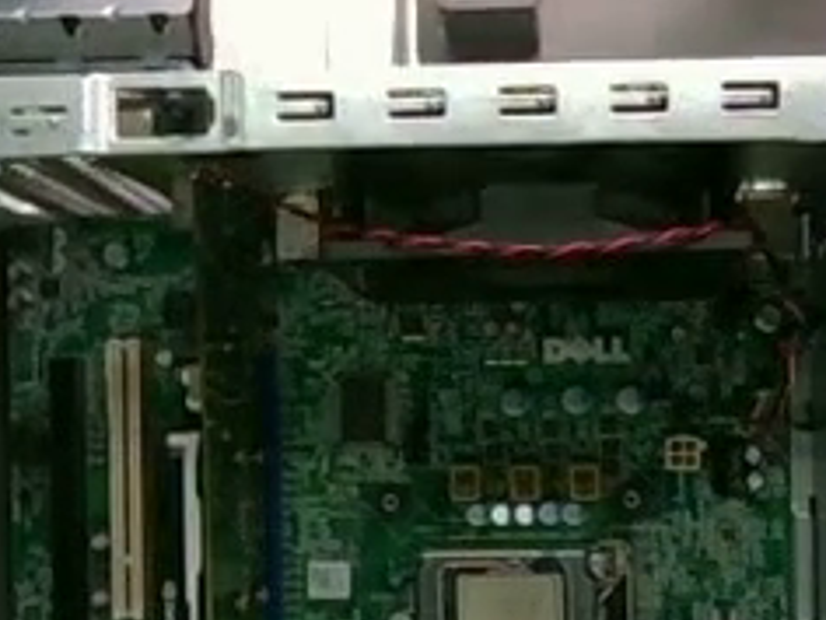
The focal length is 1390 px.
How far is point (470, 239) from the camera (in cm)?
28.4
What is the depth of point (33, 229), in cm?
43.0
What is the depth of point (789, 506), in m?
0.431
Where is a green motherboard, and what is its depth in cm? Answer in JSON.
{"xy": [344, 520], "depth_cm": 43.0}
